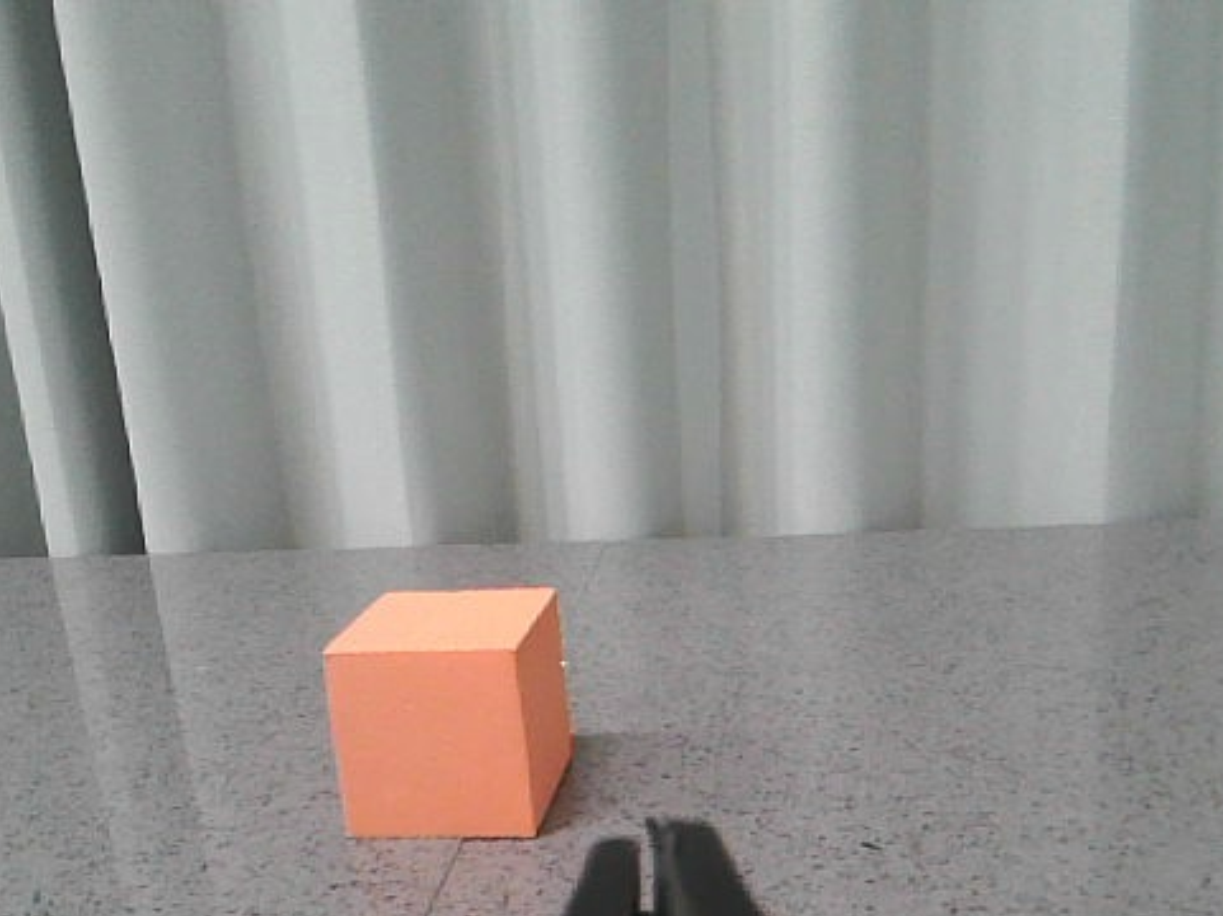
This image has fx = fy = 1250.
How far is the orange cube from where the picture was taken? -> 14.9 inches.
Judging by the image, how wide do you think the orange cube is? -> 3.2 inches.
